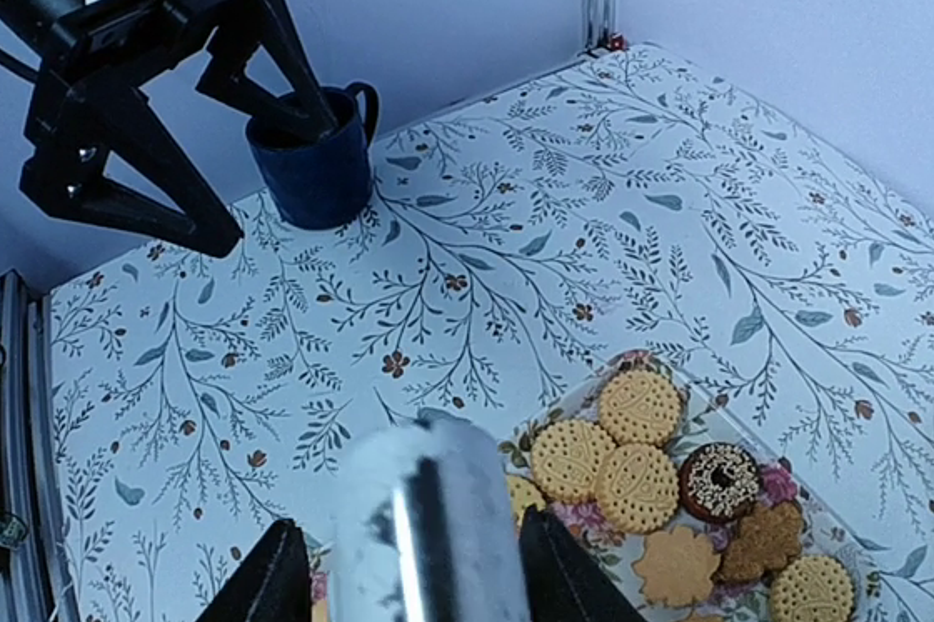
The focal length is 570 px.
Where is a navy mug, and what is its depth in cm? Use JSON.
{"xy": [321, 182], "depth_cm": 41.7}
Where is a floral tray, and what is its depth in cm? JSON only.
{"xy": [709, 421], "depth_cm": 27.7}
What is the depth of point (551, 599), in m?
0.073
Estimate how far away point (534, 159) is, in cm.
47.8
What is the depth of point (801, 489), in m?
0.230
